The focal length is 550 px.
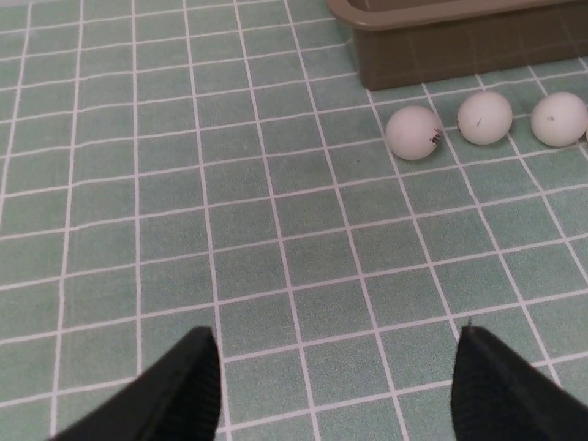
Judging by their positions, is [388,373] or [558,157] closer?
[388,373]

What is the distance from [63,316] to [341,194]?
20.1cm

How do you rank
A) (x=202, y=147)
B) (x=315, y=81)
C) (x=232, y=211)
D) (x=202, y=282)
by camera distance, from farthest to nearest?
(x=315, y=81) → (x=202, y=147) → (x=232, y=211) → (x=202, y=282)

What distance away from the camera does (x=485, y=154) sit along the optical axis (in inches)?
16.51

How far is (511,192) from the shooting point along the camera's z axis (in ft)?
1.304

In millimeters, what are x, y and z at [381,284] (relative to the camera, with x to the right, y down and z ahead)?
(58, 42, 359)

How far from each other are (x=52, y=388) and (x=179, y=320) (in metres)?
0.079

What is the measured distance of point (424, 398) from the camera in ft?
1.032

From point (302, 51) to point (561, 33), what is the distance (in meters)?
0.216

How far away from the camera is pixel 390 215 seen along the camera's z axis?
0.390m

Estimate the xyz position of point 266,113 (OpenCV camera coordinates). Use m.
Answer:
(-0.023, -0.088, 0.455)

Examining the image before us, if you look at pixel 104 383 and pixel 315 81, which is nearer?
pixel 104 383

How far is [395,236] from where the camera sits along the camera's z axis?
1.246 feet

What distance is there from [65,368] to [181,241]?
10.6 centimetres

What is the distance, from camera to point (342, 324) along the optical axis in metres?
0.344

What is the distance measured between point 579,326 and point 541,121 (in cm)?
15.5

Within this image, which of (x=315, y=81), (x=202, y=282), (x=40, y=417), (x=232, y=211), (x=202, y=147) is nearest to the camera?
(x=40, y=417)

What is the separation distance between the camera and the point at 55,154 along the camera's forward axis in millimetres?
438

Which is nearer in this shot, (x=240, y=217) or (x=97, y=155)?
(x=240, y=217)

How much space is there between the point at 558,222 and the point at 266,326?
216 millimetres

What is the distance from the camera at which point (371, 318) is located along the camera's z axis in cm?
34.5

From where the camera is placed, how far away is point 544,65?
47.4 cm

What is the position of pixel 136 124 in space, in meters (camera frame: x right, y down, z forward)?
(-0.126, -0.077, 0.453)
